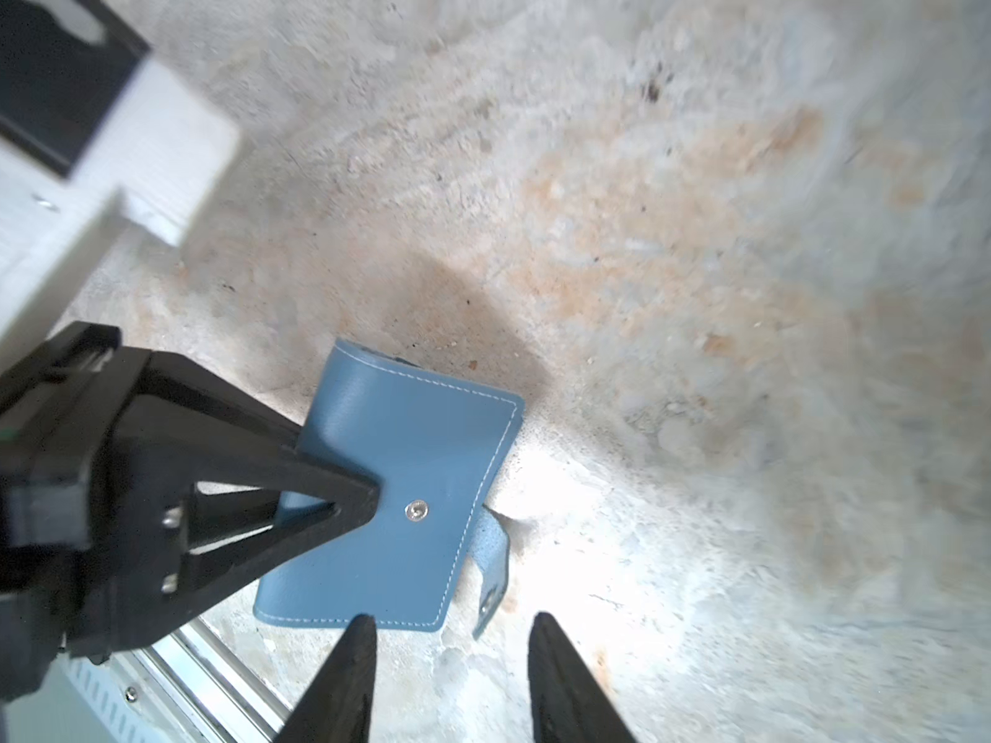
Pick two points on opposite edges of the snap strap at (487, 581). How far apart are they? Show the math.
Real span ≈ 4.6 cm
Endpoints: (486, 627), (490, 510)
Span in the image = √((490 − 486)² + (627 − 510)²) = 117 px
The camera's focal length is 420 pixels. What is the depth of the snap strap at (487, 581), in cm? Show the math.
Depth = focal length × real span / span in the image = 420 × 4.6 / 117 = 16.5 cm
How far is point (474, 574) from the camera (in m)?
0.186
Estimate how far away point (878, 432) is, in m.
0.128
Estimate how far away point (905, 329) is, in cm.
12.4
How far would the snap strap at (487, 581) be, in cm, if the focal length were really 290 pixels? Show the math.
Depth = focal length × real span / span in the image = 290 × 4.6 / 117 = 11.4 cm
